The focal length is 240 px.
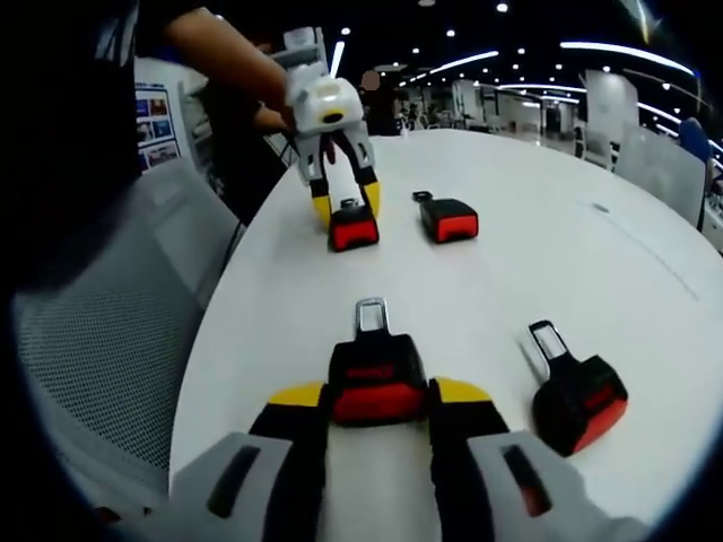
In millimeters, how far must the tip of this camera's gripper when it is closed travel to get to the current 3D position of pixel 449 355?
48

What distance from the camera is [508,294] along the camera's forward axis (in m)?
0.17

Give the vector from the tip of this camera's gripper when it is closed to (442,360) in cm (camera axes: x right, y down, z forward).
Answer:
(4.0, -0.9, 1.0)

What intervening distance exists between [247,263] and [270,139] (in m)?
1.02

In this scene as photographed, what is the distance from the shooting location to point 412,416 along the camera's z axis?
0.10m

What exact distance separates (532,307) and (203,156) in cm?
277.4

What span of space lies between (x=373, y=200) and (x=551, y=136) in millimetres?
6297

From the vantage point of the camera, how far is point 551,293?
157 mm

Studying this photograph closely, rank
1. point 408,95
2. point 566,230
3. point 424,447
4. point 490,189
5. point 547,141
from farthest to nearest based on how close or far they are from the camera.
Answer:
1. point 408,95
2. point 547,141
3. point 490,189
4. point 566,230
5. point 424,447

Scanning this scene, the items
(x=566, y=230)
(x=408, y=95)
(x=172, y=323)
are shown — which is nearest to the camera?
(x=172, y=323)

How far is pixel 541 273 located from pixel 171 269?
0.38m

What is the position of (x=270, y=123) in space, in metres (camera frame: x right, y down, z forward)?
(-0.456, -0.690, 0.847)

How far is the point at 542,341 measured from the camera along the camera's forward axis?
0.415ft

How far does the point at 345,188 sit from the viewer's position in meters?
0.46

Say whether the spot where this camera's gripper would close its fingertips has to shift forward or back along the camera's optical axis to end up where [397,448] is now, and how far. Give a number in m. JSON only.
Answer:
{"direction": "back", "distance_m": 0.028}

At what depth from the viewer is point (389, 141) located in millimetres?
1058

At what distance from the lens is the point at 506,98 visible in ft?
12.95

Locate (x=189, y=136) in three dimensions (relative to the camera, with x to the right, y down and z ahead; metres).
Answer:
(-1.865, -1.434, 1.574)

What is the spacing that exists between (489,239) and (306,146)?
0.24m

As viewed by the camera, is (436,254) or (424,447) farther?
(436,254)

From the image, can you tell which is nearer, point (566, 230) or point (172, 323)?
point (172, 323)

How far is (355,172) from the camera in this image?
0.28 metres

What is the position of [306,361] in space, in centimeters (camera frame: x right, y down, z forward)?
(-4.4, 5.9, 15.0)

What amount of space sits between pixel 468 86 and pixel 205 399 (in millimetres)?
6899

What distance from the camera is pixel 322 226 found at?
322 mm

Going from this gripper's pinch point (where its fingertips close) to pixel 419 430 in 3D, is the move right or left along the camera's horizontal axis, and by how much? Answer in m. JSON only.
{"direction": "right", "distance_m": 0.021}

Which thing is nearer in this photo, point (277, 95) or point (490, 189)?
point (277, 95)
